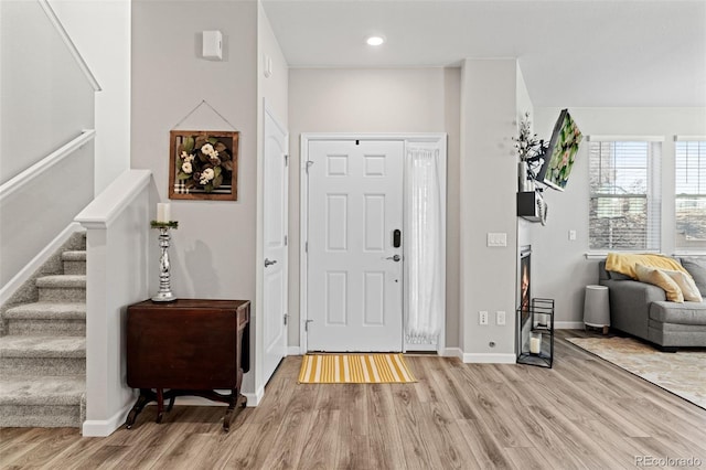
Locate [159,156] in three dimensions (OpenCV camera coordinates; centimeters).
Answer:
(-129, -53, 308)

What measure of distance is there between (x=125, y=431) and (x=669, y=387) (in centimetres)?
373

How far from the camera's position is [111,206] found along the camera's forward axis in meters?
2.65

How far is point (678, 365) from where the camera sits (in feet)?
13.1

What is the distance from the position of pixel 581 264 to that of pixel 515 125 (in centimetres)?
239

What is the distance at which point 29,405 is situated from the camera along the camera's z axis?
8.63 feet

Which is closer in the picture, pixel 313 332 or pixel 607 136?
pixel 313 332

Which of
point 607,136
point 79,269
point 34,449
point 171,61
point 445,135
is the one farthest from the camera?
point 607,136

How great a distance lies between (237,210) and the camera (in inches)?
121

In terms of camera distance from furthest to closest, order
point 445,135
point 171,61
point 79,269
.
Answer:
point 445,135
point 79,269
point 171,61

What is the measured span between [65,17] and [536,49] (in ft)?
13.6

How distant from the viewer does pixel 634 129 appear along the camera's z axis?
560cm

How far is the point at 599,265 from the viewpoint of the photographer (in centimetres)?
549

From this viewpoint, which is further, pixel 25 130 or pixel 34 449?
pixel 25 130

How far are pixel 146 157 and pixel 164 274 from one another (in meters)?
0.81

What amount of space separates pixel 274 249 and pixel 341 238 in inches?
34.2

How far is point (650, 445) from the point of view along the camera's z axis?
2484mm

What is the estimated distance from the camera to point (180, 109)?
310 centimetres

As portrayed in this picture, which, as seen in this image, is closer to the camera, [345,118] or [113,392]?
[113,392]

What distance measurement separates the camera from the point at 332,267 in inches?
173

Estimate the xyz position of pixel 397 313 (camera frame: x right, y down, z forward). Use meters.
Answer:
(0.42, 0.75, 4.38)

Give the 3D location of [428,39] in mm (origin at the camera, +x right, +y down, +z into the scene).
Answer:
(607, -1573, 3705)

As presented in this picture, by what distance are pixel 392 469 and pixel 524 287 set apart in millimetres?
2754
